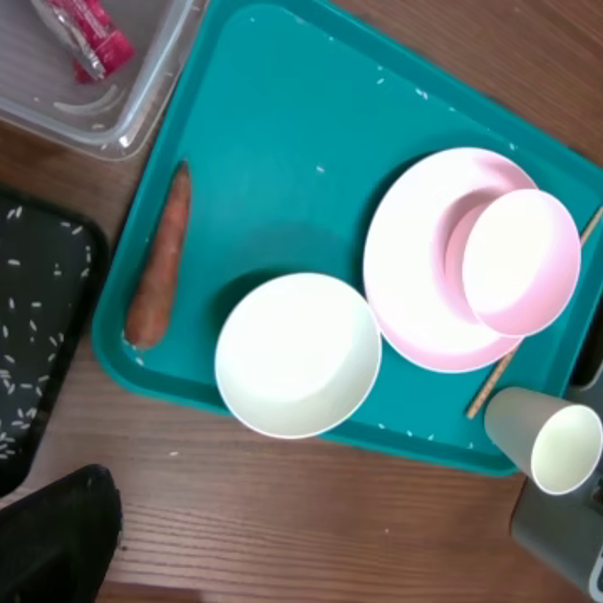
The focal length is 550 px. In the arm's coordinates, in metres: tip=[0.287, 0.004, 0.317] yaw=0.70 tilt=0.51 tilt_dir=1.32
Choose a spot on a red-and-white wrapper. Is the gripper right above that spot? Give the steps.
Red-and-white wrapper: pixel (77, 30)
Spot straight below the gripper: (190, 279)
Error right in the image ≈ -0.057 m
Error up in the image ≈ 0.146 m
Image right, in the arm's axes = (cos(yaw), sin(yaw)) = (cos(0.70), sin(0.70)) = (0.765, 0.644)
Image up, in the arm's axes = (-sin(yaw), cos(yaw)) = (-0.644, 0.765)
Move = error right × image right + error up × image up = -0.057 × (0.765, 0.644) + 0.146 × (-0.644, 0.765) = (-0.138, 0.075) m
Goal = tip + move = (0.287, 0.004) + (-0.138, 0.075) = (0.149, 0.079) m
Length of the move = √((-0.138)² + 0.075²) = 0.157 m
Lined up (within 0.02 m)? 0.157 ≥ 0.02, so no
